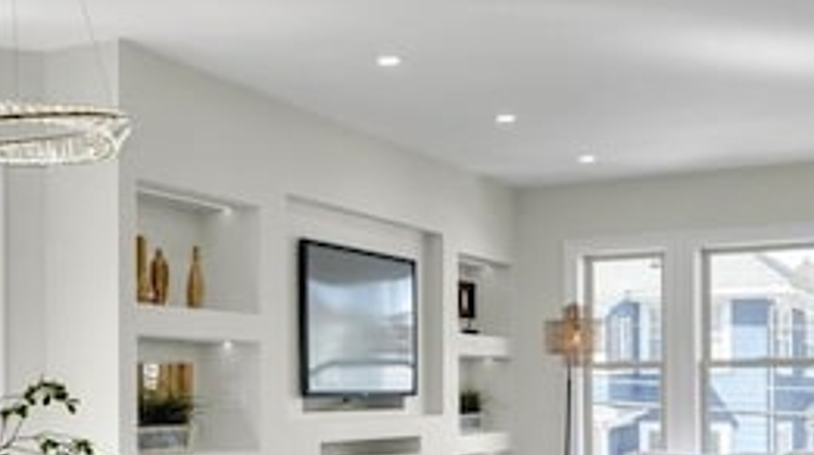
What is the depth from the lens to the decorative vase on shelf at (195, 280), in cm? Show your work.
Edge pixels: (195, 245), (195, 308)
Physical size parallel to the image plane ≈ 30.5 cm
Size in the image = 308 − 245 = 63 px
Focal length ≈ 1360 px
Distance = focal length × physical size ÷ size in the image = 1360 × 30.5 ÷ 63 = 658.4 cm
